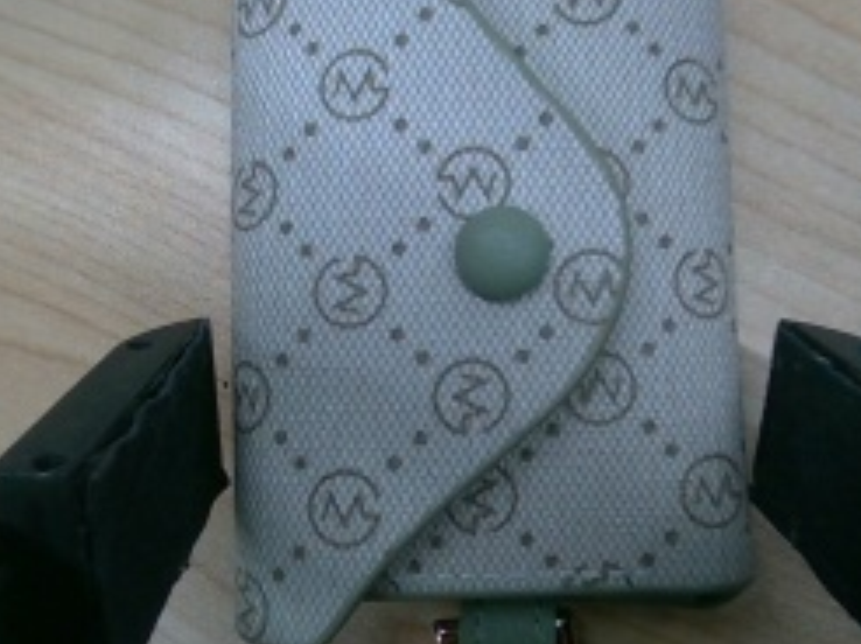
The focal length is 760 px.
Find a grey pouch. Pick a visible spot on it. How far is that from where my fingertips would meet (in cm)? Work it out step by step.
Where the fingertips would meet: at (482, 358), depth ≈ 11.2 cm
Grey pouch: at (484, 246), depth ≈ 7.1 cm
Forward = object depth - fingertip depth = 7.1 - 11.2 = -4.1 cm
Right of the fingertips ≈ -0.3 cm
Down from the fingertips ≈ -1.3 cm
Total distance = √(forward² + right² + down²) = √((-4.1)² + (-0.3)² + (-1.3)²) = 4.3 cm
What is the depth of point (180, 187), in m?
0.11
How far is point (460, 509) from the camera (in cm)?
7.6
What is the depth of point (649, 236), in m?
0.08
